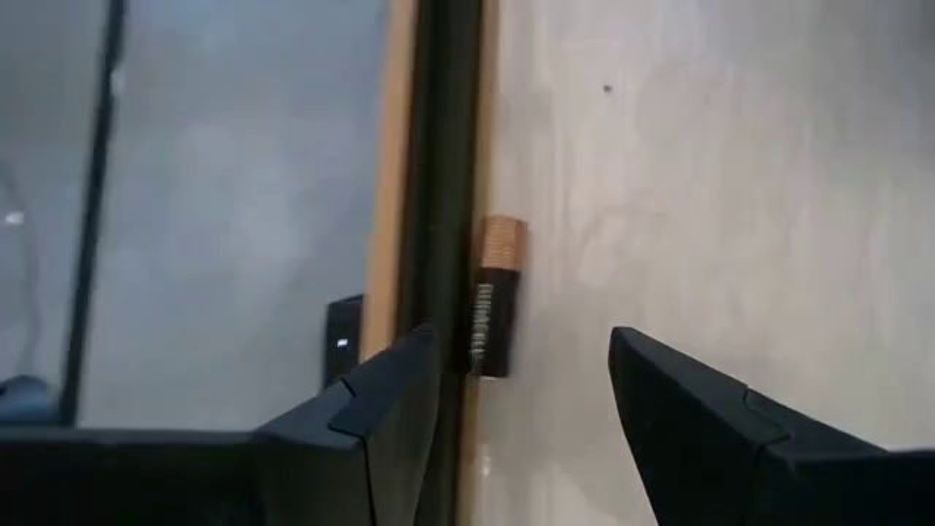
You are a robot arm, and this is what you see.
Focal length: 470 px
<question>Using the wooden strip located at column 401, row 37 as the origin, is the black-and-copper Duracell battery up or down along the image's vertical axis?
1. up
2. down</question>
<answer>2</answer>
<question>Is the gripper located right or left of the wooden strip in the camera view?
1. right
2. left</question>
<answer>1</answer>
